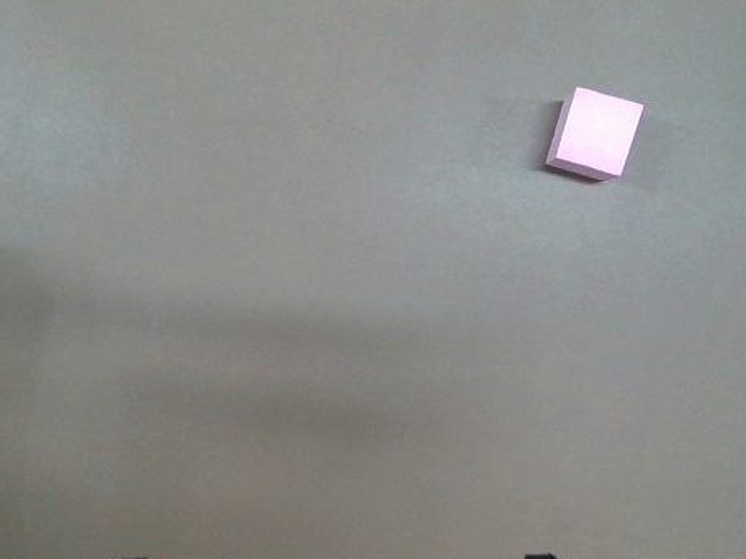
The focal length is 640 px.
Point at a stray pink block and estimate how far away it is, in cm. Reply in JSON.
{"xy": [597, 123], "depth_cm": 54.4}
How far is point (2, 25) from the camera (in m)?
0.631
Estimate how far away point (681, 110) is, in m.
0.587
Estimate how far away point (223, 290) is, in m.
0.654
